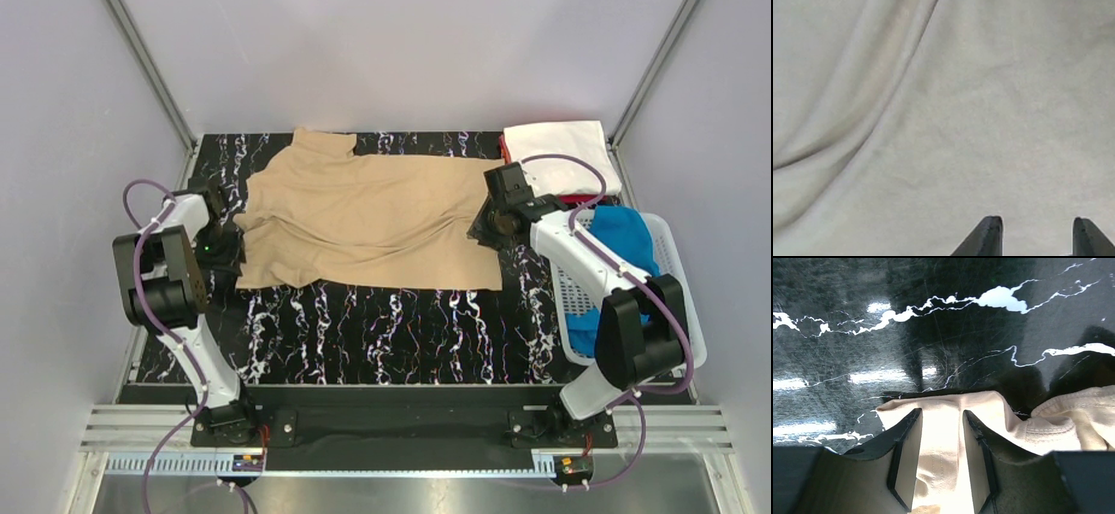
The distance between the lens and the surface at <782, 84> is 34.4 centimeters.
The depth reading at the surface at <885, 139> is 31.3 centimeters.
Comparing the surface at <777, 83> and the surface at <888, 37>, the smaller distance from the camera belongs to the surface at <888, 37>.
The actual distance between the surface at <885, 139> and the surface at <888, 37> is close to 6.1 centimeters.
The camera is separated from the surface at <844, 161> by 33.7 centimeters.
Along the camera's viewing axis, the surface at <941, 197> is 30.5 centimeters out.
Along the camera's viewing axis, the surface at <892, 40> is 29.0 centimeters out.
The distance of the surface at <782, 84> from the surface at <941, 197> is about 12.7 centimeters.
